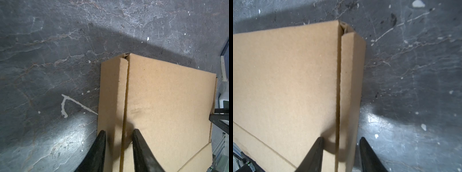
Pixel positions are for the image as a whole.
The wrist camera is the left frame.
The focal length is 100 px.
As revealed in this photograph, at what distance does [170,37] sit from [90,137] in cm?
23.0

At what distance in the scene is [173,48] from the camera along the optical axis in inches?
8.11

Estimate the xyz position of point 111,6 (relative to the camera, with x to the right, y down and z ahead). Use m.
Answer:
(-0.004, -0.100, 0.125)

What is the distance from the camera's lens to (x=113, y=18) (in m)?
0.129

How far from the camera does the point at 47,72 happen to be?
0.328ft

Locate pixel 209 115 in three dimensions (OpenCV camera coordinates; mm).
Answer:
(220, 64, 215)

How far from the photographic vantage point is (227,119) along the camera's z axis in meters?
0.197

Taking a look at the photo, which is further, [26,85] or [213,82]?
[213,82]

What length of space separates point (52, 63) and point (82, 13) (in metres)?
0.063

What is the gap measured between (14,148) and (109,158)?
8.7cm

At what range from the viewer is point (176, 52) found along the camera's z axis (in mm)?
213

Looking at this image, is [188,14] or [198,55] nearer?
[188,14]

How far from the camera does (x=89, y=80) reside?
0.399 feet

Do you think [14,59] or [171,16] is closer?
[14,59]

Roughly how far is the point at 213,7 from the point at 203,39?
137 mm

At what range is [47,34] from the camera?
0.096m

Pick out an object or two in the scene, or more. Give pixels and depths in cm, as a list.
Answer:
- paper box (167,104): 12.2 cm

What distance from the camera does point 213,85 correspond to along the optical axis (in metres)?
0.215
